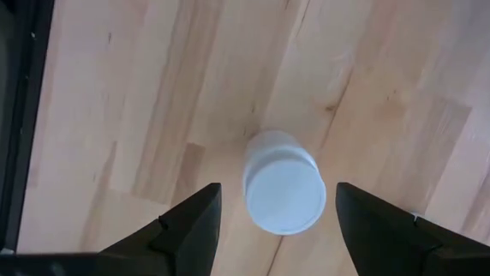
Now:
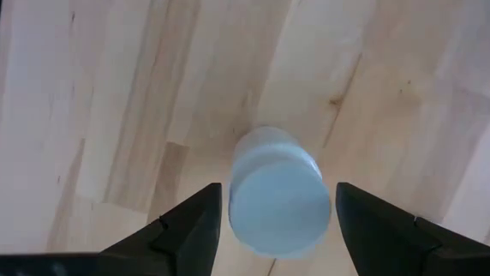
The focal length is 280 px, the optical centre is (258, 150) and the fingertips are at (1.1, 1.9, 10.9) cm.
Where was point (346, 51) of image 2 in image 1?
[340, 65]
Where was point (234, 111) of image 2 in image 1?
[245, 117]
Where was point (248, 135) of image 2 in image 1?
[257, 138]
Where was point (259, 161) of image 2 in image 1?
[266, 161]
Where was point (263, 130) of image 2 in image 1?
[270, 134]
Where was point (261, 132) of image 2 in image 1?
[268, 135]
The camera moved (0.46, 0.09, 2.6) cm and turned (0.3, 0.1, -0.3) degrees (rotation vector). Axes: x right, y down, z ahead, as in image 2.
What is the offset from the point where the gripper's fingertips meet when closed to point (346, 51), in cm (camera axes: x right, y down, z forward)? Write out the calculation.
Same point in image 1: (340, 65)
Lens distortion: small
With the camera's turn undone = (340, 65) rotated by (-0.3, -0.1, 0.3) degrees = (340, 67)
Shift in y = 67 - 51 = 16 px
Pixels from centre = 67 - 150 = -83 px
Depth = (focal length * move down - pixels from centre * move ahead) / shift = (280 * 0.09 - (-83) * 2.6) / 16 = (25.2 - (-215.8)) / 16 = 241 / 16 = 15.1 cm
Right of the camera = (x - centre x) * depth / focal length = (346 - 258) * 15.1 / 280 = 4.7 cm
Down from the camera = (y - centre y) * depth / focal length = (51 - 150) * 15.1 / 280 = -5.3 cm
Offset = (right, down, depth) - fingertips = (4.7, -5.3, 15.1) - (1.1, 1.9, 10.9) = (3.6, -7.2, 4.2) cm
Between the fingers? no
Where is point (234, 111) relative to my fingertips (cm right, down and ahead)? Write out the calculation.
Same point in image 1: (245, 117)
Lens distortion: small
With the camera's turn undone = (245, 117) rotated by (-0.3, -0.1, 0.3) degrees = (245, 118)
Shift in x = 245 - 234 = 11 px
Pixels from centre = 245 - 258 = -13 px
Depth = (focal length * move right - pixels from centre * move ahead) / shift = (280 * 0.46 - (-13) * 2.6) / 11 = (128.8 - (-33.8)) / 11 = 162.6 / 11 = 14.8 cm
Right of the camera = (x - centre x) * depth / focal length = (234 - 258) * 14.8 / 280 = -1.3 cm
Down from the camera = (y - centre y) * depth / focal length = (111 - 150) * 14.8 / 280 = -2.1 cm
Offset = (right, down, depth) - fingertips = (-1.3, -2.1, 14.8) - (1.1, 1.9, 10.9) = (-2.4, -4.0, 3.9) cm
Between the fingers? no
